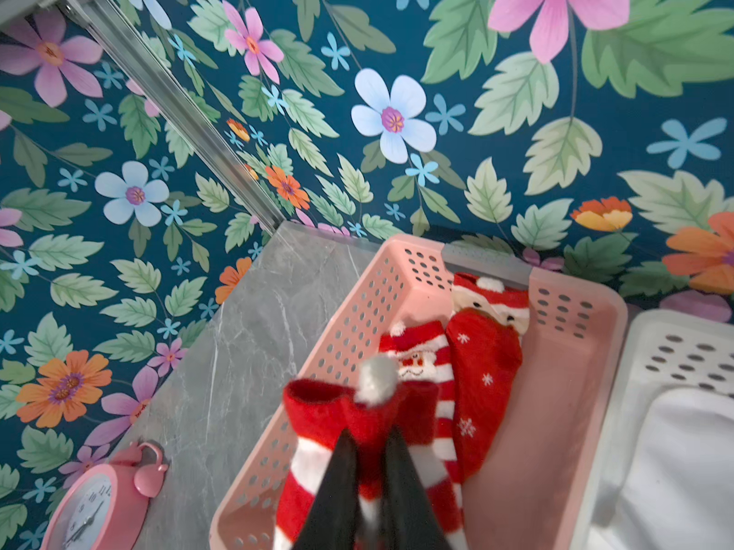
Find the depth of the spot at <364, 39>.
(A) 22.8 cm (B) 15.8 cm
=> (A)
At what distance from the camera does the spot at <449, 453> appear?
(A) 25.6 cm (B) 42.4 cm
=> (A)
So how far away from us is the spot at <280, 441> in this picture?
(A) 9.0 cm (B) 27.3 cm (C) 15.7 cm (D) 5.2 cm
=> (B)
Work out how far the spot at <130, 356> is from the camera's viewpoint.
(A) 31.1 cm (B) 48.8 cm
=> (B)
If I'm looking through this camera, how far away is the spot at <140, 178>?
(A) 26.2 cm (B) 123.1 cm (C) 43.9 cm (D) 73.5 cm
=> (C)
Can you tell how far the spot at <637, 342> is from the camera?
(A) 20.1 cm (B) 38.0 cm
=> (A)
